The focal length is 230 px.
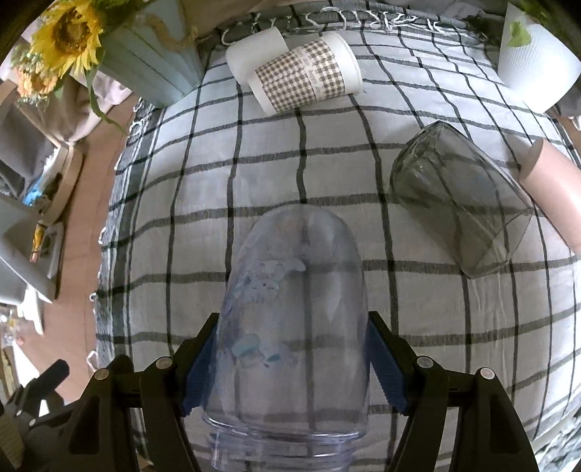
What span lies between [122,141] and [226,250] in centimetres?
29.9

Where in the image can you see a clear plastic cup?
[290,320]

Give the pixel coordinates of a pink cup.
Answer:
[560, 198]

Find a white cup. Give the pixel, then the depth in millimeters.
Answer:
[252,54], 188 millimeters

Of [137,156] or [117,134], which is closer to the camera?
[137,156]

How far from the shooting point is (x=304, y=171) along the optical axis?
18.9 centimetres

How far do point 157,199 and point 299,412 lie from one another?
0.23 metres

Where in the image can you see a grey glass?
(458,195)

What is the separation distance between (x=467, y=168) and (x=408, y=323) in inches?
4.37

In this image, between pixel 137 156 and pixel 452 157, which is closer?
pixel 452 157

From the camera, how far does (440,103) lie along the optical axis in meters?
0.19

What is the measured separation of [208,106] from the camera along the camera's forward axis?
0.811 feet

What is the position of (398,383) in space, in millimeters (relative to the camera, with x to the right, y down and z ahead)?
(38, 51, 64)

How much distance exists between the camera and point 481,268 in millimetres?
136

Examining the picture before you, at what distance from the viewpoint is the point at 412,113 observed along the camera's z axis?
18.9 cm

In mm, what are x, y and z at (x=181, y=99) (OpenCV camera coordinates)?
(-156, -200, 270)

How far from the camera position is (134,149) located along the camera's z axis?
0.26 m

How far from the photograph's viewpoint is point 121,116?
32.6 cm

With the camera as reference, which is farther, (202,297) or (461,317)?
(202,297)

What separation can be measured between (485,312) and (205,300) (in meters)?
0.22

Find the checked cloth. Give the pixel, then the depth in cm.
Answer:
[431, 310], 13.7 cm

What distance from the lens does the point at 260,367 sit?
75mm

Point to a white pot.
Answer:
(537, 58)
